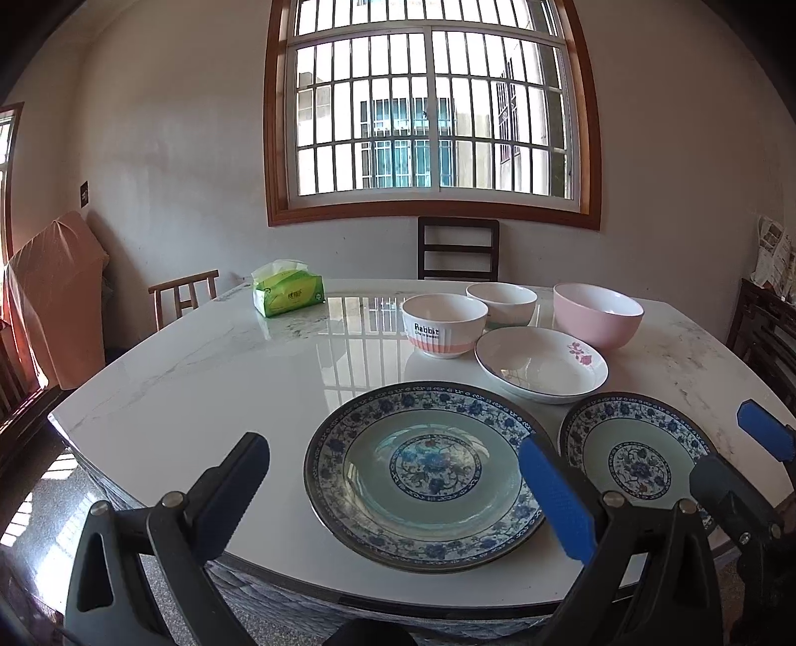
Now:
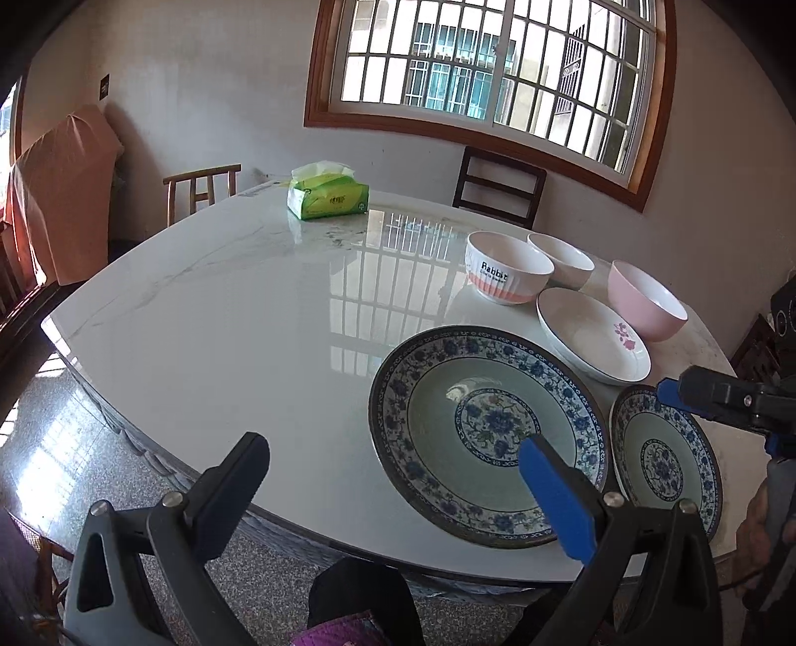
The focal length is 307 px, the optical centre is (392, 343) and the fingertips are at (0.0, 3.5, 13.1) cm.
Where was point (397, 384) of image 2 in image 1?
[334, 443]
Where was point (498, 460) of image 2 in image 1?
[433, 496]
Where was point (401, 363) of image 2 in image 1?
[337, 425]
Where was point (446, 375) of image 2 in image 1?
[383, 430]
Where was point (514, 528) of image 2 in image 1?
[445, 555]
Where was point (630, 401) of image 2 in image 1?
[586, 414]
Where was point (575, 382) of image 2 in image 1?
[517, 411]
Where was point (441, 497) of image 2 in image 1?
[370, 532]
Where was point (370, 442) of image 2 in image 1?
[304, 489]
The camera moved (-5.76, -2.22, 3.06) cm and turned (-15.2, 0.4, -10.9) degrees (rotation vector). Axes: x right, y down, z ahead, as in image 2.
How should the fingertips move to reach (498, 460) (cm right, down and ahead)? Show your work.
In image 1: (433, 496)
Lens distortion: too large to triangulate
Estimated depth ≈ 18.3 cm
Right of the camera ≈ 7.0 cm
Down from the camera ≈ 7.8 cm
Offset = (right, down, depth) − fingertips = (7.0, 7.8, 18.3) − (0.0, 3.5, 13.1) = (7.0, 4.3, 5.2) cm
Between the fingers? no
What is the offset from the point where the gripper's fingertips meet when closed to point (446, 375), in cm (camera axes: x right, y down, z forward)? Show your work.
In image 1: (383, 430)
Lens distortion: small
With the camera's turn undone = (383, 430) rotated by (15.2, -0.4, 10.9) degrees = (373, 344)
Disparity in x = 373 − 446 = -73 px
Pixels from centre = 373 − 392 = -19 px
Depth = (focal length × move right − pixels from centre × move ahead) / disparity = (307 × (-5.76) − (-19) × 3.06) / (-73) = (-1768.32 − (-58.14)) / (-73) = -1710.18 / (-73) = 23.4 cm
Right of the camera = (x − centre x) × depth / focal length = (446 − 392) × 23.4 / 307 = 4.1 cm
Down from the camera = (y − centre y) × depth / focal length = (375 − 343) × 23.4 / 307 = 2.4 cm
Offset = (right, down, depth) − fingertips = (4.1, 2.4, 23.4) − (0.0, 3.5, 13.1) = (4.1, -1.1, 10.3) cm
Between the fingers? no
